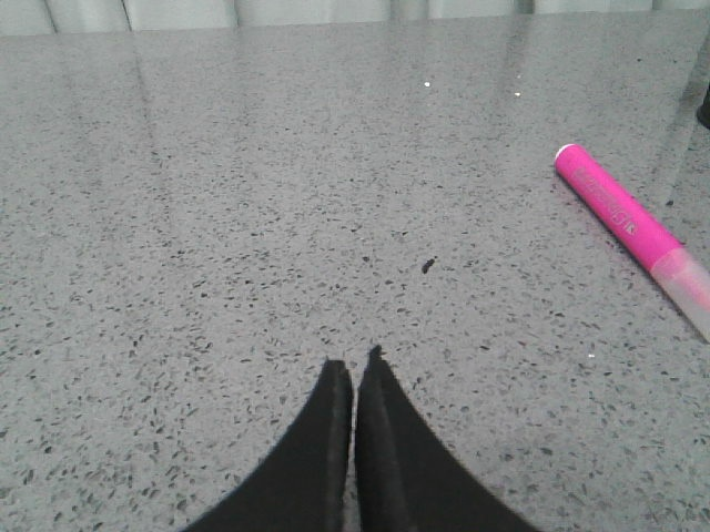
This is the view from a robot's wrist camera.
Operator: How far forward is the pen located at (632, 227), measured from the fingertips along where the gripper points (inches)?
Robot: Roughly 4 inches ahead of the tips.
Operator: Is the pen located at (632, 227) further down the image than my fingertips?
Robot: No.
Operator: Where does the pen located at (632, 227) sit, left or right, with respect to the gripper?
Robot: I'm going with right.
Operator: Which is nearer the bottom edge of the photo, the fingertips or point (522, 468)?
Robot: Point (522, 468) is nearer the bottom of the photo than the fingertips.
